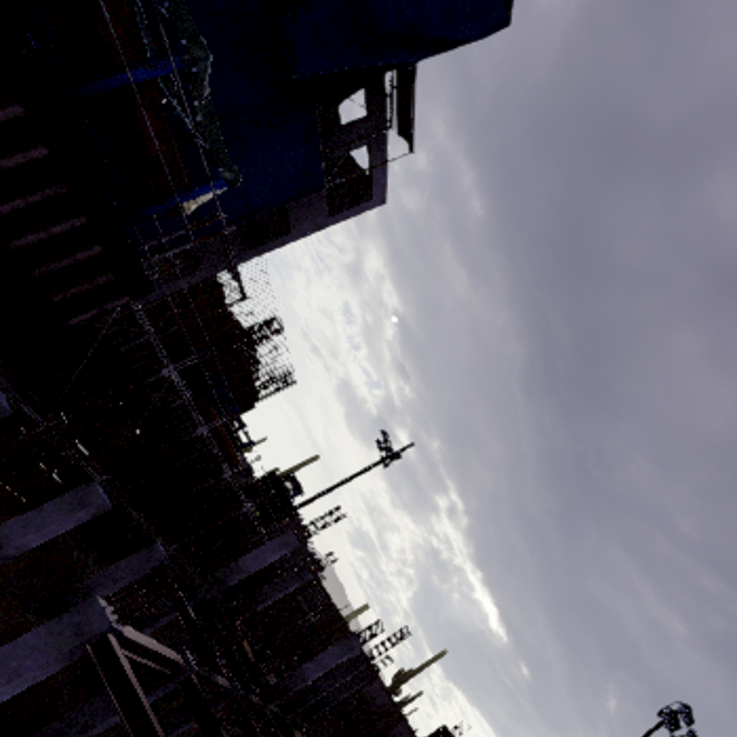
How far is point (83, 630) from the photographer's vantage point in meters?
11.4

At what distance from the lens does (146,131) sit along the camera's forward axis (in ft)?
32.8

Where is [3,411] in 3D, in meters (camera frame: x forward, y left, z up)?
(14.17, 6.71, -1.04)

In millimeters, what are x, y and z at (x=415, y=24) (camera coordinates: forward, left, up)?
(23977, -1866, 10670)

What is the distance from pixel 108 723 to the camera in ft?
50.1

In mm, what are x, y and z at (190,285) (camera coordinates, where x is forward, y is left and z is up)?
(30401, 6906, 2966)

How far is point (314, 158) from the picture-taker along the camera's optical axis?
26.3 meters

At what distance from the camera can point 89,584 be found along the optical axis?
2185cm

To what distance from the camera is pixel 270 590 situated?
31.3m

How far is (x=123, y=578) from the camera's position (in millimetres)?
21900

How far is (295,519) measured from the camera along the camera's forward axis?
43258 millimetres

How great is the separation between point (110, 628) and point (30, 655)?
3.91ft

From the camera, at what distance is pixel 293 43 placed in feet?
72.7
